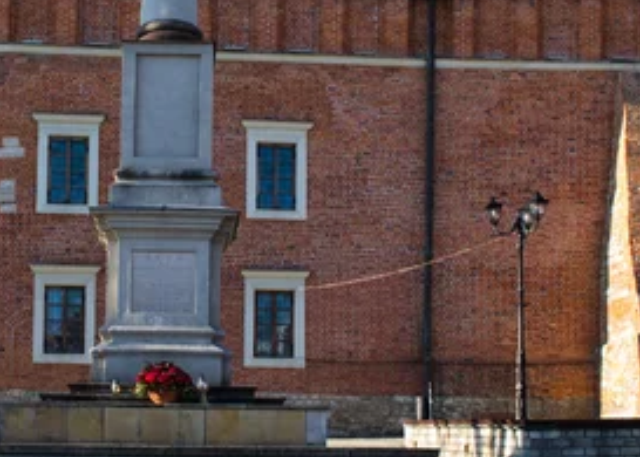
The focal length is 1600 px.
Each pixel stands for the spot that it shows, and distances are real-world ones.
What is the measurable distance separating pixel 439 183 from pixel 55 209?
281 inches

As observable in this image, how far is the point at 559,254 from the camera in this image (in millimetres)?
29951

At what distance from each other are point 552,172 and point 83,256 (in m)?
8.91

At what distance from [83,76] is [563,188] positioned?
9.25 metres

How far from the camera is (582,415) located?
29657mm

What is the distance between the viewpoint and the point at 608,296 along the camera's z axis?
29727 mm

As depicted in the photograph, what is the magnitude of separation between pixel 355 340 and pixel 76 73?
714 centimetres

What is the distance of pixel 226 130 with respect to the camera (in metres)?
29.7

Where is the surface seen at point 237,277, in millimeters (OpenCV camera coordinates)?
(-1503, 900, 29241)

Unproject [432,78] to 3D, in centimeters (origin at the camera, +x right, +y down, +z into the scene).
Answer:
(212, -283, 3015)

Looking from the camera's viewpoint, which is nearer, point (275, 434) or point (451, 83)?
point (275, 434)

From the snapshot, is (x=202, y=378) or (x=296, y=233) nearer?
(x=202, y=378)

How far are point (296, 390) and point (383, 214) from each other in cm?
364

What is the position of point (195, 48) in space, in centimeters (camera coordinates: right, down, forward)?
(-137, -200, 1758)

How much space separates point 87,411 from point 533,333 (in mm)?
15684

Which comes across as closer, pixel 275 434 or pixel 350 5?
pixel 275 434

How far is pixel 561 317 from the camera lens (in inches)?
1174

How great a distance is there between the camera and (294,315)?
96.3ft

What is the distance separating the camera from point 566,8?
3085 centimetres

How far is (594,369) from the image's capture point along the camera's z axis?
97.8 ft

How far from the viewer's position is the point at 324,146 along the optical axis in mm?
29868
